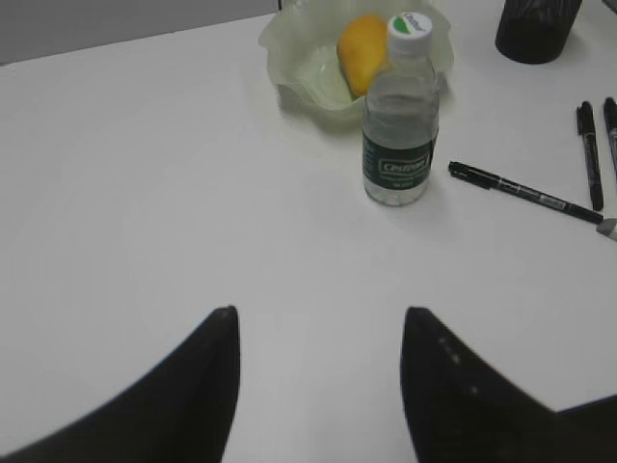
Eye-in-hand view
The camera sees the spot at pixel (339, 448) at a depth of 32 cm.
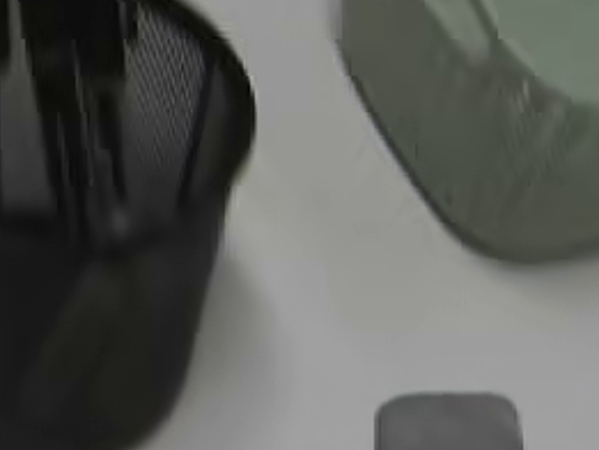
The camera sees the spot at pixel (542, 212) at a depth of 34 cm.
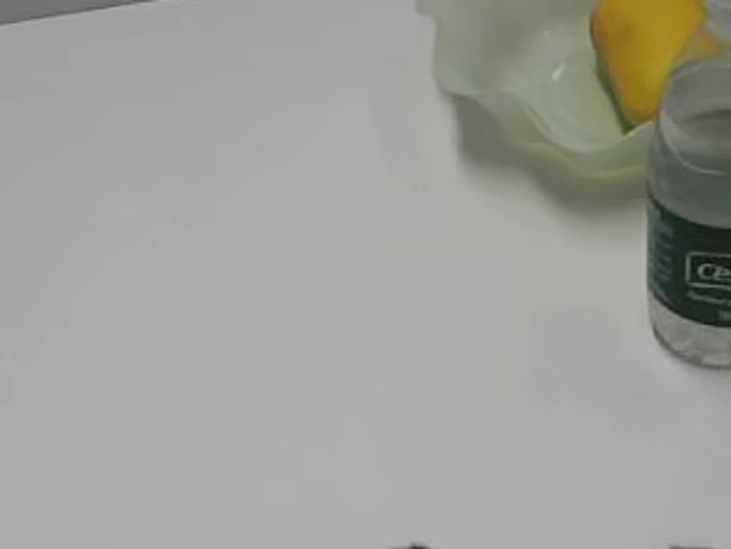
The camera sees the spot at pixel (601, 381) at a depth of 45 cm.
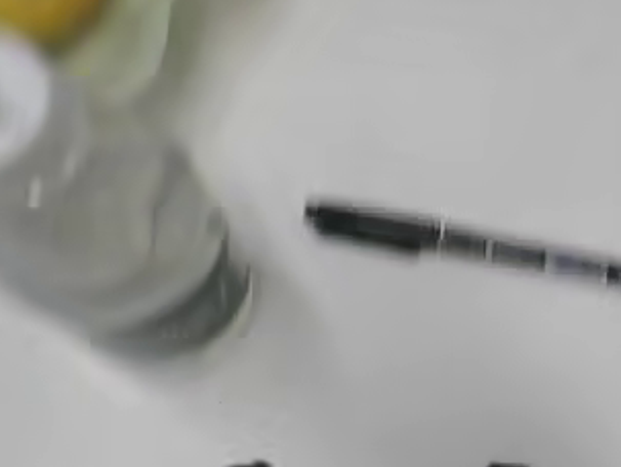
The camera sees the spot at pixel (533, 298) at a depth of 34 cm.
